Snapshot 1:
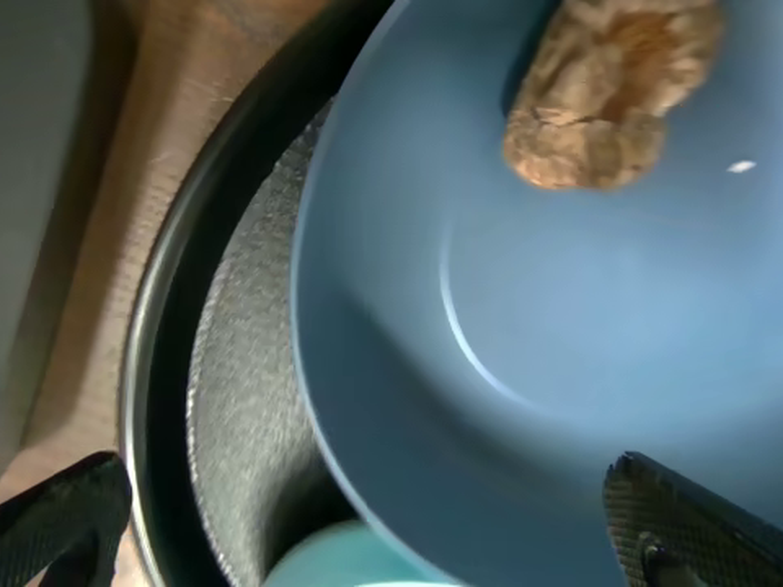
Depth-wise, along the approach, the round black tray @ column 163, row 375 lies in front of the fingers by 2.7 in.
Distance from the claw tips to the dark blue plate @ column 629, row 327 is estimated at 4.7 in.
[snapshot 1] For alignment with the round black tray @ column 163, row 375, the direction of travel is left.
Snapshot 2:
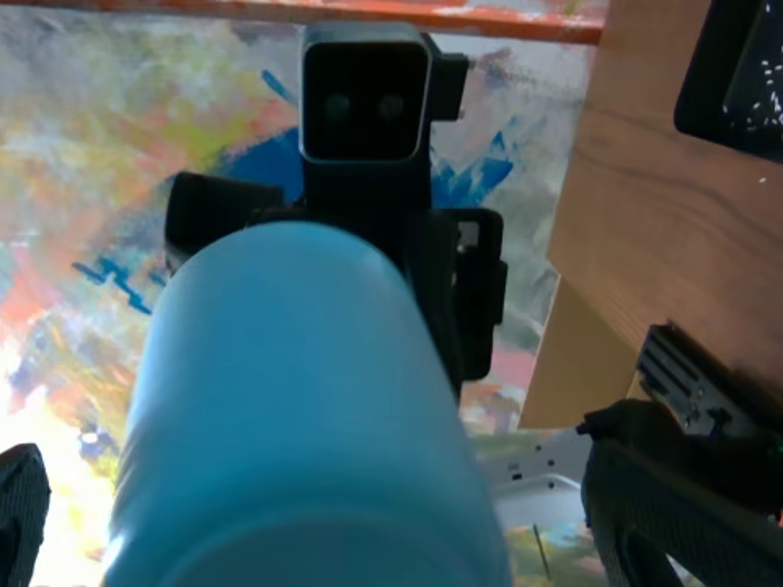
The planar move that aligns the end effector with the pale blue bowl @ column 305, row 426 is 0.0 in to the left and 1.1 in up.
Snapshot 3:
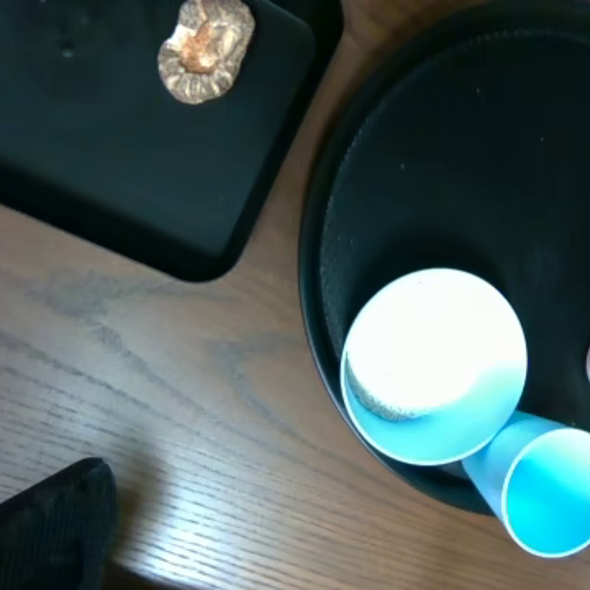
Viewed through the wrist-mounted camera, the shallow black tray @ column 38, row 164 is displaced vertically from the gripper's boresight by 0.3 in up.
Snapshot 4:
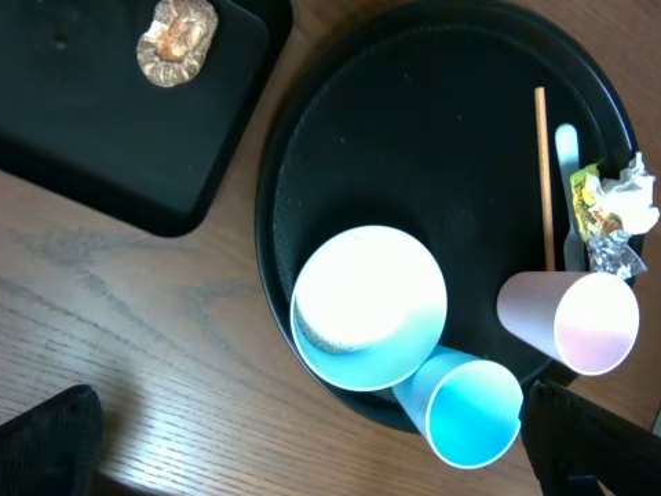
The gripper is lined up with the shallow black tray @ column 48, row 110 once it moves 7.1 in to the left and 0.9 in up.
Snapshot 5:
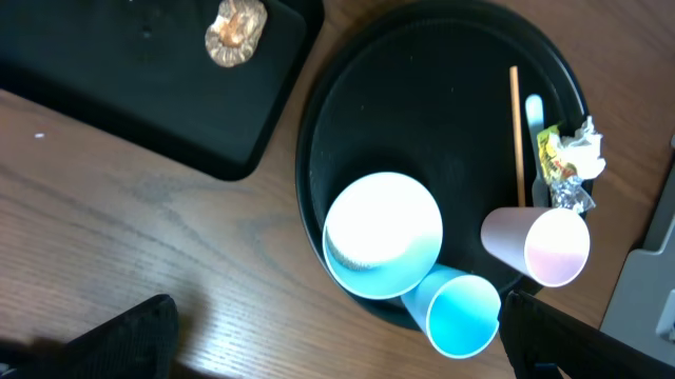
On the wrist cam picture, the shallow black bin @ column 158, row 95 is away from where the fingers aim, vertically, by 0.6 in up.
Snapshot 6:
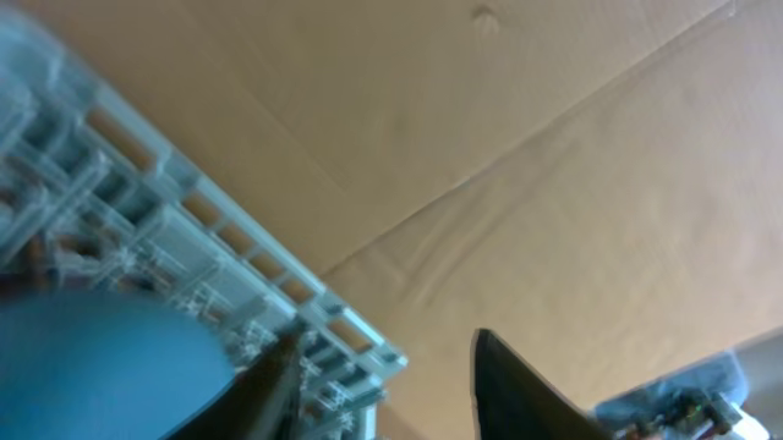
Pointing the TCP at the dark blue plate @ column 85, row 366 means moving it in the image down.
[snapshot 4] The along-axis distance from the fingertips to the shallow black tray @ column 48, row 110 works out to 9.4 in.
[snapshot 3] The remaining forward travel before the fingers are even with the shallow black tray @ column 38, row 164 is 9.1 in.
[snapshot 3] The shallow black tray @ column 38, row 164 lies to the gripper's left.
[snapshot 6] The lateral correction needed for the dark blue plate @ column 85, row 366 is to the left.
